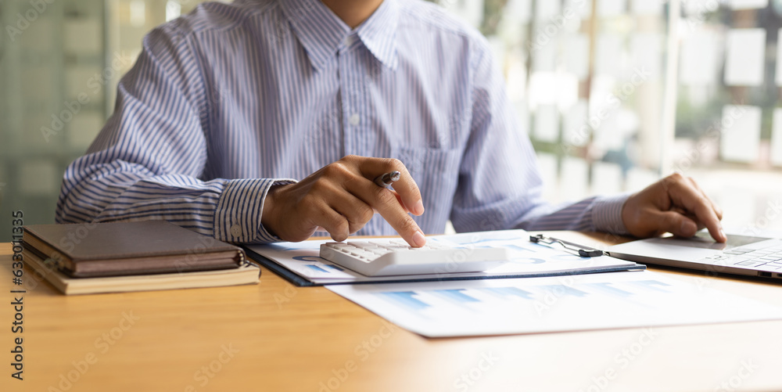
range to the stacked notebook near [133, 258] - 89 cm
real-world larger the stacked notebook near [133, 258]/the white calculator - The stacked notebook
length (the notebook cover near [130, 246]) - 19 cm
distance between the notebook cover near [130, 246] and the stacked notebook near [133, 258] - 3 cm
